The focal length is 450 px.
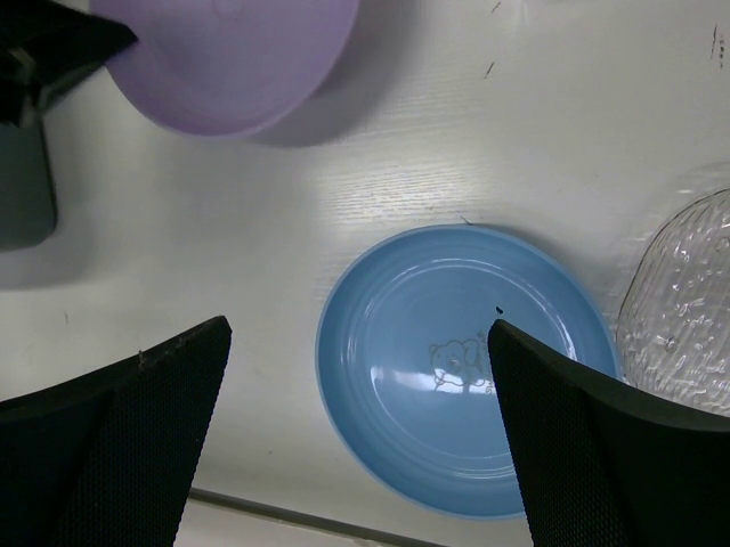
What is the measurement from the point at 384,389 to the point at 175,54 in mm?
288

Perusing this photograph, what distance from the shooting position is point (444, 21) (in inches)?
11.16

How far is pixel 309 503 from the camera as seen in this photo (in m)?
0.382

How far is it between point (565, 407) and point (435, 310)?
0.221m

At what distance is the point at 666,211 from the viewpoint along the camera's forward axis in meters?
0.254

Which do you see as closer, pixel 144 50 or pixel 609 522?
pixel 609 522

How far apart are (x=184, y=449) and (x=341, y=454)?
0.269 meters

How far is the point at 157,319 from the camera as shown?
0.417 meters

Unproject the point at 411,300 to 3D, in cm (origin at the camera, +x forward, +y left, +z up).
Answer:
(31.5, -2.5, -2.1)

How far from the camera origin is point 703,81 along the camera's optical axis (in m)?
0.238

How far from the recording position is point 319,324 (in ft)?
1.051

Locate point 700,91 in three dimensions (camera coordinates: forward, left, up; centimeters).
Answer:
(24.0, -17.6, 9.7)

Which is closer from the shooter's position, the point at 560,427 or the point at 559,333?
the point at 560,427

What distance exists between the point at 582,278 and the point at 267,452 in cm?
29.5

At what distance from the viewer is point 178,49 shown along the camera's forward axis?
319mm

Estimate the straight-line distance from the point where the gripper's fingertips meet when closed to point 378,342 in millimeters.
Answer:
184

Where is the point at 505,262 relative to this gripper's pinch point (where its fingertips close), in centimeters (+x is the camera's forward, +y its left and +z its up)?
(13.1, -8.8, 2.4)

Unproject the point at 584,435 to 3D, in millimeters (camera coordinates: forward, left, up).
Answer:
(81, -38, -30)

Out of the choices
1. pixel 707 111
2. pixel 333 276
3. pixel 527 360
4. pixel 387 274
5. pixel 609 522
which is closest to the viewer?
pixel 609 522

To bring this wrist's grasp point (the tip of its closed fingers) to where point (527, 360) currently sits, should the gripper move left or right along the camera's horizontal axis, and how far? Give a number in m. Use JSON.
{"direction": "right", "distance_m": 0.044}

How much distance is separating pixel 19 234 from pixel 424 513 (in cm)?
43.8

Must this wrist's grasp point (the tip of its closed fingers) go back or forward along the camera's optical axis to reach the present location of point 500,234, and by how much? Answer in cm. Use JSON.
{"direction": "forward", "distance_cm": 12.2}

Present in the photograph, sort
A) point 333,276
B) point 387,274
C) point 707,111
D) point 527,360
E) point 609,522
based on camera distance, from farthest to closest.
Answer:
point 333,276 → point 387,274 → point 707,111 → point 527,360 → point 609,522

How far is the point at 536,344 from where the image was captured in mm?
117

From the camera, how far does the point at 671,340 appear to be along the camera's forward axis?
0.261 metres

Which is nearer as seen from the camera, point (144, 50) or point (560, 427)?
point (560, 427)

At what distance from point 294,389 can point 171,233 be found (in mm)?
176
